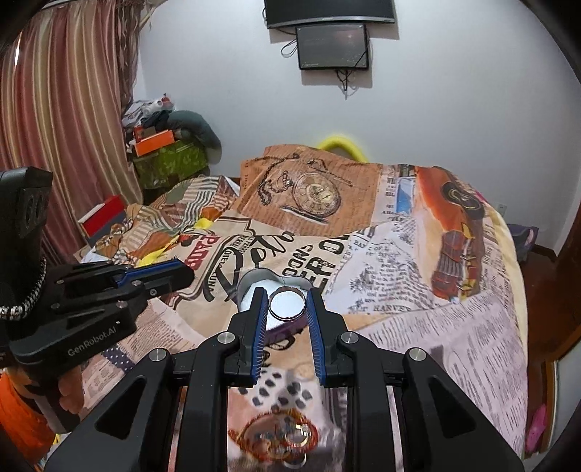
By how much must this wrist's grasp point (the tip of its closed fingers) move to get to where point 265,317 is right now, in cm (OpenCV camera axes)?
(-1.0, 0.1, -2.4)

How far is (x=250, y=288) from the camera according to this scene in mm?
297

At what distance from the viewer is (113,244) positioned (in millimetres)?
703

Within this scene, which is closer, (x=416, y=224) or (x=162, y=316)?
(x=162, y=316)

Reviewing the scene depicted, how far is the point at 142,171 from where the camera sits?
1.421 metres

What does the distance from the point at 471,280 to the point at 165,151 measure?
64.73 inches

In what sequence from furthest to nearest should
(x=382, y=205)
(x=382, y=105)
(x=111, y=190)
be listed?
(x=111, y=190) > (x=382, y=105) > (x=382, y=205)

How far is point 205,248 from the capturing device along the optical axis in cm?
37.2

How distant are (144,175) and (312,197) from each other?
4.896 feet

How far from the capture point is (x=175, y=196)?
40.51 inches

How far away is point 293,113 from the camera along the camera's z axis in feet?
4.093

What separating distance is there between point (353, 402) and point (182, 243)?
40.6 centimetres

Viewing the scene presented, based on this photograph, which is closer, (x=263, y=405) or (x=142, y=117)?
(x=263, y=405)

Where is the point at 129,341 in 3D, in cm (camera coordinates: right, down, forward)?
(-21.7, 14.2, 23.9)

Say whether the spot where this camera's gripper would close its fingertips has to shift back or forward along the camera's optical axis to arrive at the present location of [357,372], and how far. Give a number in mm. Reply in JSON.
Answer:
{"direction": "back", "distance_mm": 70}

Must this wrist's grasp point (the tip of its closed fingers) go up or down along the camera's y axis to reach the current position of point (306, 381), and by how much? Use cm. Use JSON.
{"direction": "down", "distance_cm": 9.1}

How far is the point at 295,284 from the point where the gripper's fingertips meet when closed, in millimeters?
165

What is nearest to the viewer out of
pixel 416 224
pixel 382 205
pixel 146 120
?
pixel 416 224

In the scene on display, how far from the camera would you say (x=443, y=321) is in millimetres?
212

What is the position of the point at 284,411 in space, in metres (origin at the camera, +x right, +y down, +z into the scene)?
(0.001, 0.149, 0.154)

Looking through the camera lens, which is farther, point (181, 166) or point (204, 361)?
point (181, 166)

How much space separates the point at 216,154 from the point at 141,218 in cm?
101.4

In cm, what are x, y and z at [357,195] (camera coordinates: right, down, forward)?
(20.5, -12.4, 58.8)

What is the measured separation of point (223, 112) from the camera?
1.399 metres

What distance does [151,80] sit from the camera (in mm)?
1380

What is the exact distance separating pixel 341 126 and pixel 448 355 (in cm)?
130.3

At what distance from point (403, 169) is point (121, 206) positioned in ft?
4.342
